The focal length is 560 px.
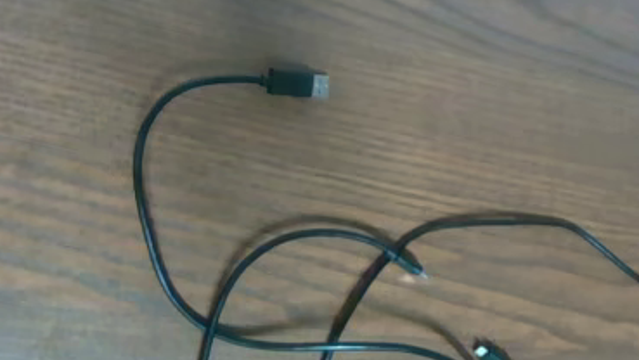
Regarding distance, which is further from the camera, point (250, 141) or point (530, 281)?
point (530, 281)

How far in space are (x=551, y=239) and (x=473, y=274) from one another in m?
0.066

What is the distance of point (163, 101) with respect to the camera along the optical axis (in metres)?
0.316

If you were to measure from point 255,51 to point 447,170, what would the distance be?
14.2cm

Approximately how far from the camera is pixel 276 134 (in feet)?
1.097

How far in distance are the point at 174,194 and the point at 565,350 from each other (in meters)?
0.269

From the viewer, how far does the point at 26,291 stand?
0.274 m

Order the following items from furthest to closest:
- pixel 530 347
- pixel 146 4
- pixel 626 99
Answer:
pixel 626 99 > pixel 530 347 > pixel 146 4

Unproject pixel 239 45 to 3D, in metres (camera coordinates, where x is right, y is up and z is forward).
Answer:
(-0.047, 0.079, 0.339)

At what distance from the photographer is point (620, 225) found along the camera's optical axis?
0.401 metres

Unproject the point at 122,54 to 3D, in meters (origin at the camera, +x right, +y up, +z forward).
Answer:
(-0.110, 0.070, 0.316)

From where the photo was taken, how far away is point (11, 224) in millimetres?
278

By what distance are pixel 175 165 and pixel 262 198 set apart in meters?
0.052

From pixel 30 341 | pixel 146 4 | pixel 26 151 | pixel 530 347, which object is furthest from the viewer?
pixel 530 347

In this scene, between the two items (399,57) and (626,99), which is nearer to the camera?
(399,57)

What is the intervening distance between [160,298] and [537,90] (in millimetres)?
290

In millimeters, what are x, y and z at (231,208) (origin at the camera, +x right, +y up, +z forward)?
(-50, -16, 316)

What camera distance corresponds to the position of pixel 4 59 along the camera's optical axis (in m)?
0.296

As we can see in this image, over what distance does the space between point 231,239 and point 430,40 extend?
18.9cm

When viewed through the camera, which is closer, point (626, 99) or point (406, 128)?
point (406, 128)

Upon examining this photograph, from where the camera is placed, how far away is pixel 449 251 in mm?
353

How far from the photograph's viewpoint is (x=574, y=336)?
368 mm

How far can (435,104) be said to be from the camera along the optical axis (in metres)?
0.374
